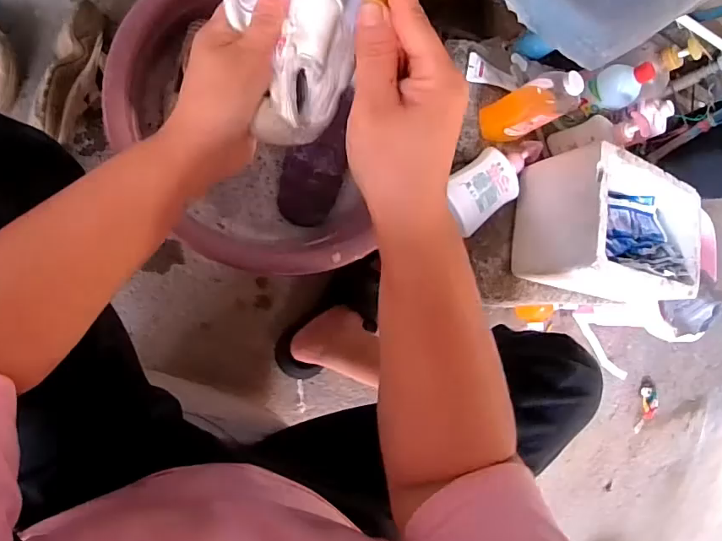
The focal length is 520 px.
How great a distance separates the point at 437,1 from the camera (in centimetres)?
85.8

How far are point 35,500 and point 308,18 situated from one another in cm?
36.5

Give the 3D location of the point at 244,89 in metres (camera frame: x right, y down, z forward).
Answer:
(-0.059, -0.092, 0.250)

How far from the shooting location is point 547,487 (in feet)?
3.285

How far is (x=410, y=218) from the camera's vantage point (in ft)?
0.830

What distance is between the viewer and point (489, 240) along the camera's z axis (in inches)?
28.11

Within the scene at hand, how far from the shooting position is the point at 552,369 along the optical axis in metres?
0.512

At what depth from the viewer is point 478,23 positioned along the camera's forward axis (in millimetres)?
976

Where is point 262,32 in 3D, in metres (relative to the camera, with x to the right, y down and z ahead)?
(-0.051, -0.128, 0.255)

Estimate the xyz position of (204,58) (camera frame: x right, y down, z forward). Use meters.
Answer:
(-0.082, -0.113, 0.252)

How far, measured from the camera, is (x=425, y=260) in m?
0.263

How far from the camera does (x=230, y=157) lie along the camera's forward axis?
0.868ft

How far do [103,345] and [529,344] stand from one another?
41.5cm

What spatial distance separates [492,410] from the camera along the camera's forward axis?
305 millimetres
